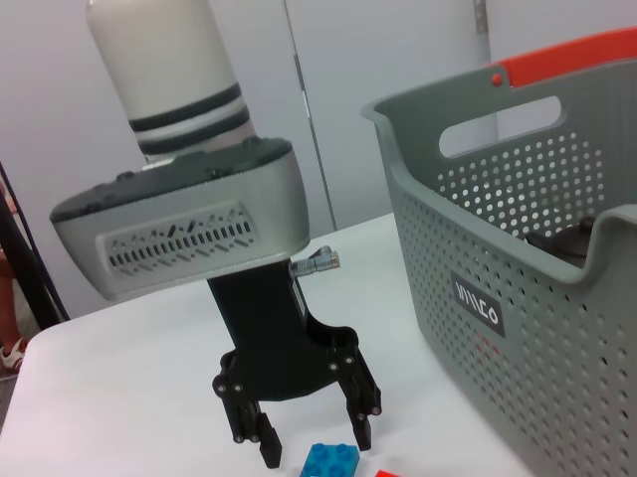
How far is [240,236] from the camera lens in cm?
24.2

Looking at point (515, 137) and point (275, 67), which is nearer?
point (515, 137)

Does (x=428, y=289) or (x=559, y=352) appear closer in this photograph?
(x=559, y=352)

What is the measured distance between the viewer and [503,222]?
525 millimetres

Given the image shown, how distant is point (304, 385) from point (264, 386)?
0.022 meters

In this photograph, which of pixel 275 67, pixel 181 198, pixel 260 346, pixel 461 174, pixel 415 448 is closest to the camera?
pixel 181 198

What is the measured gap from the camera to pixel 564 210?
534 mm

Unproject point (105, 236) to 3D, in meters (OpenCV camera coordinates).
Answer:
(-0.089, -0.003, 0.246)

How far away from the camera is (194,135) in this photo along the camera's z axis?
0.835 feet

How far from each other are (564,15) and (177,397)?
0.509 meters

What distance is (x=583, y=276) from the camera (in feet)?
0.744

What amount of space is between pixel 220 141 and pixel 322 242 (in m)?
0.473

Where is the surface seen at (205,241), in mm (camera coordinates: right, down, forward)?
(-48, 0, 245)

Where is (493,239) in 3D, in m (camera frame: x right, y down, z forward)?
(0.078, -0.001, 0.280)

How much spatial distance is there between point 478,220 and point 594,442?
0.114 meters

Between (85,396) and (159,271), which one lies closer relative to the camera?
(159,271)

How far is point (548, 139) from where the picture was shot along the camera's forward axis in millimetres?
510

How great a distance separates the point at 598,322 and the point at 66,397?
0.470 meters

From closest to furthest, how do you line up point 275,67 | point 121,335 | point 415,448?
1. point 415,448
2. point 121,335
3. point 275,67

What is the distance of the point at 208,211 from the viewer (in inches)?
9.35

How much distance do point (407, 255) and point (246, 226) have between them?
0.230 metres

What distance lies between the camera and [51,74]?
0.712 meters

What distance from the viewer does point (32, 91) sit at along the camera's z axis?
0.718 metres
